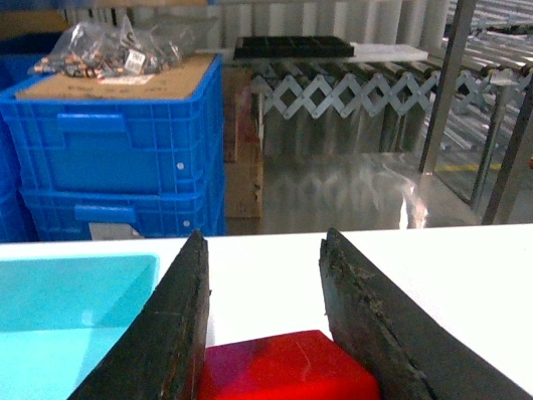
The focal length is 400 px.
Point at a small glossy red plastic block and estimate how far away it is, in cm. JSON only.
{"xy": [287, 375], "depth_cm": 7.2}
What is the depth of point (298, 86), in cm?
149.1
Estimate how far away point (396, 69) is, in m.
1.55
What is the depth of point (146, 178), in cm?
64.9
